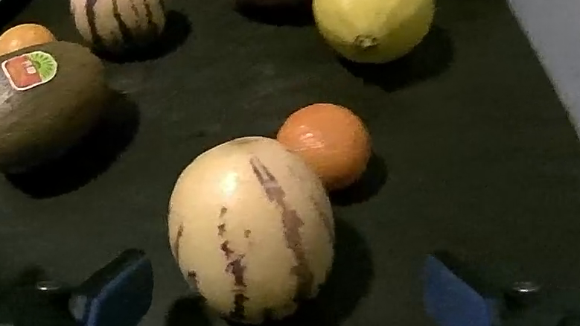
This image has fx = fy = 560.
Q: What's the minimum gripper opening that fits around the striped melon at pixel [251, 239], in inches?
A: 1.9 in
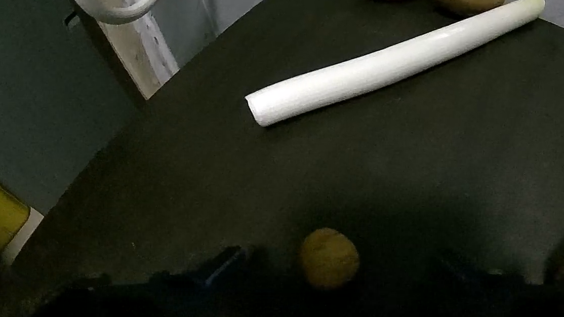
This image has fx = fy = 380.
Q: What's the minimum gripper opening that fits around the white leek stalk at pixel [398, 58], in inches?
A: 0.9 in
